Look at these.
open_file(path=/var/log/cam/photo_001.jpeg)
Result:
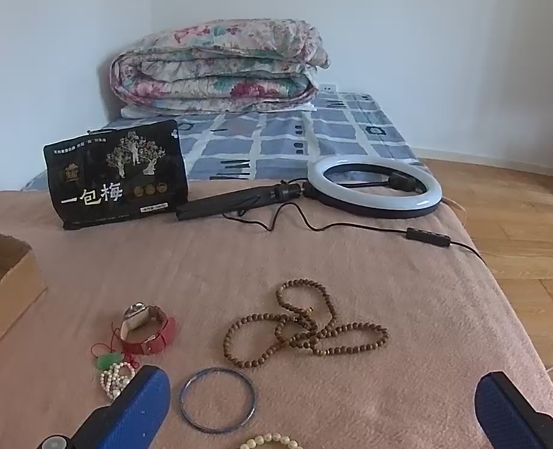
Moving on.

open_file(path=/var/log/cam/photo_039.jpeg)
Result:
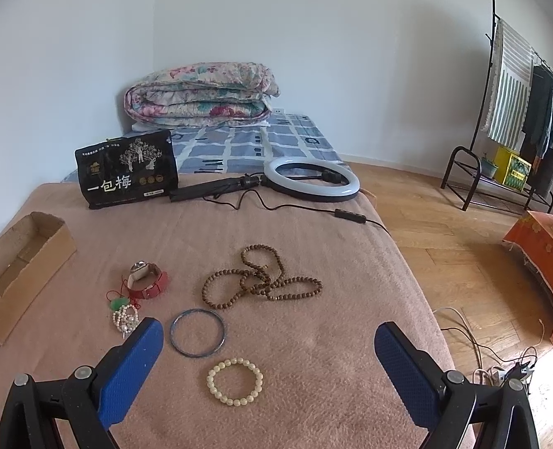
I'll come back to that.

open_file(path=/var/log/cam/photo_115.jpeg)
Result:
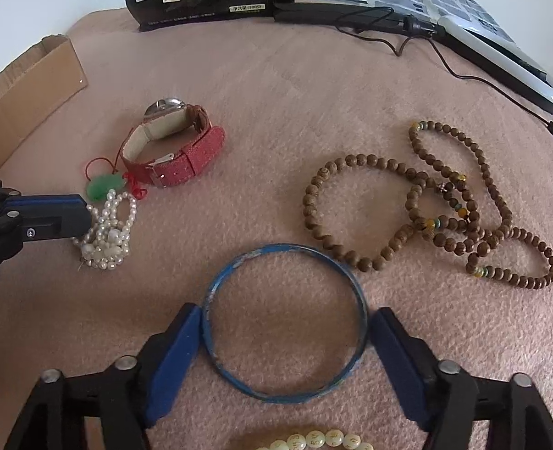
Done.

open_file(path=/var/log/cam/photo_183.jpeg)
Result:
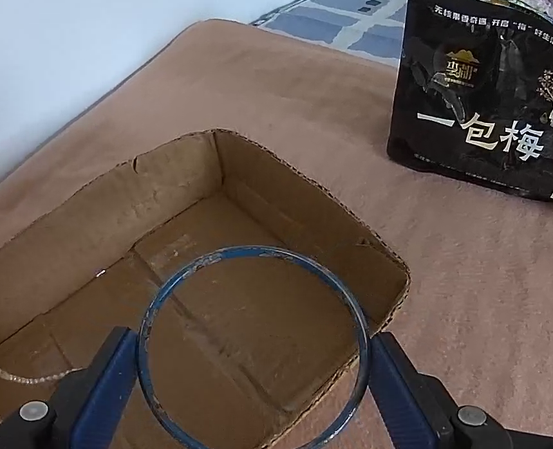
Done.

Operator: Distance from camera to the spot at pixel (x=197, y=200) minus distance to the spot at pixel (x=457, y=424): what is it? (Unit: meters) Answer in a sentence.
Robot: The depth of the spot at pixel (x=197, y=200) minus the depth of the spot at pixel (x=457, y=424) comes out to 0.212 m.
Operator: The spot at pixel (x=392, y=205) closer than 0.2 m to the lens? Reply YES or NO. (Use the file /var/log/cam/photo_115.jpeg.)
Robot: YES
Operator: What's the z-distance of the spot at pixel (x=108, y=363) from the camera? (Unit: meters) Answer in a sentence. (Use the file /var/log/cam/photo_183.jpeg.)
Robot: The spot at pixel (x=108, y=363) appears at a camera distance of 0.091 m.
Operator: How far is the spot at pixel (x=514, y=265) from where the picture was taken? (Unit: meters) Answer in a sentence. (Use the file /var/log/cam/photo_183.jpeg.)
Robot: From where the picture was taken, the spot at pixel (x=514, y=265) is about 0.256 m away.
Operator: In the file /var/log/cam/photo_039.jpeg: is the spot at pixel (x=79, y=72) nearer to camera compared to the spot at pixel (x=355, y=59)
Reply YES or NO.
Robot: YES
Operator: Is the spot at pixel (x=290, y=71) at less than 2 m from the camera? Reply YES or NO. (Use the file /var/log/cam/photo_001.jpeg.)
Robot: YES
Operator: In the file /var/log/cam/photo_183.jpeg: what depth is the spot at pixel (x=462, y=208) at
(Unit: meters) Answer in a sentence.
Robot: The spot at pixel (x=462, y=208) has a depth from the camera of 0.291 m.
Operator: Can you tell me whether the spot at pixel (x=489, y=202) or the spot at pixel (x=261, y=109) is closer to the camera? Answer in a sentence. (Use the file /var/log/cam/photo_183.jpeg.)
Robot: Between the spot at pixel (x=261, y=109) and the spot at pixel (x=489, y=202), the nearer to the camera turns out to be the spot at pixel (x=489, y=202).
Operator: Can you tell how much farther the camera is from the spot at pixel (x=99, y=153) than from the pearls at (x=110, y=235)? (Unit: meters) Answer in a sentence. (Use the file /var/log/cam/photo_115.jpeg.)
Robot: The spot at pixel (x=99, y=153) is more remote from the camera than the pearls at (x=110, y=235) by 0.036 m.
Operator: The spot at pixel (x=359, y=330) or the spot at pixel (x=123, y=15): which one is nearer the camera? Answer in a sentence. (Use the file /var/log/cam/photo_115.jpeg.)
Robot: Comparing the spot at pixel (x=359, y=330) and the spot at pixel (x=123, y=15), the smaller distance from the camera belongs to the spot at pixel (x=359, y=330).
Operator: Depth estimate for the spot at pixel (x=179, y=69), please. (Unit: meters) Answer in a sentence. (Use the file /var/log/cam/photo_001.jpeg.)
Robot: Relative to the camera, the spot at pixel (x=179, y=69) sits at a depth of 1.142 m.
